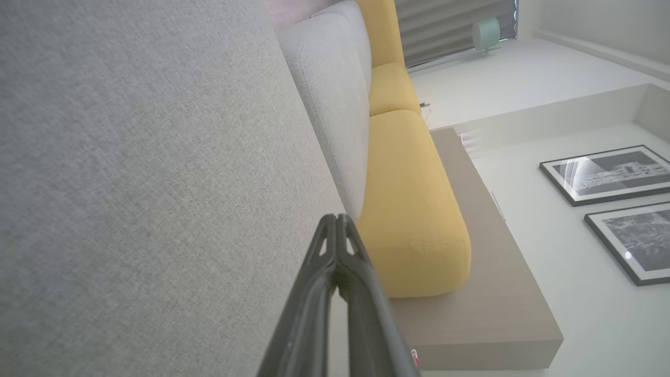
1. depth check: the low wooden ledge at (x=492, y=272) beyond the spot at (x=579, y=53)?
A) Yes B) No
B
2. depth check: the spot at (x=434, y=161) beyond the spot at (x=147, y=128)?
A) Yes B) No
A
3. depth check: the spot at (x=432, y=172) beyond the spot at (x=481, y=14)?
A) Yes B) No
B
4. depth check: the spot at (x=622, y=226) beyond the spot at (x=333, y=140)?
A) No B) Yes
B
